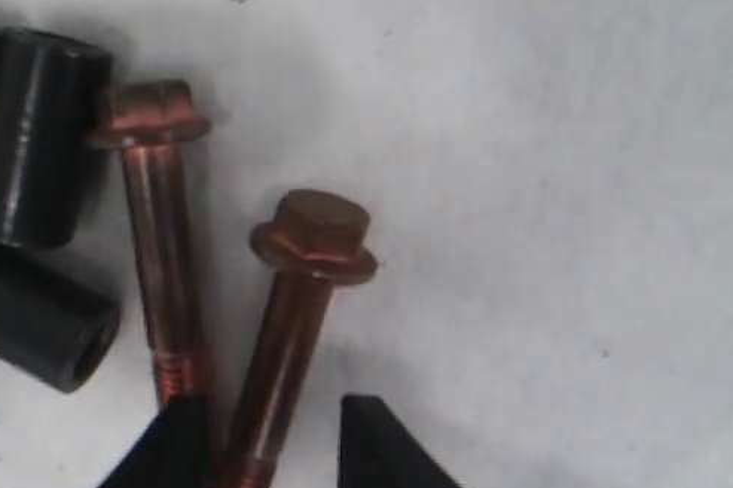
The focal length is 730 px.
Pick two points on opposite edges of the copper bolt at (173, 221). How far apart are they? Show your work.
True size ≈ 4.9 cm
Endpoints: (137, 85), (209, 357)
Size in pixels = √((209 − 137)² + (357 − 85)²) = 281 px
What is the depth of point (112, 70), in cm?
12.7
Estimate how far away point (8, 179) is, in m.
0.12
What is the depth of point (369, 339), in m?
0.13
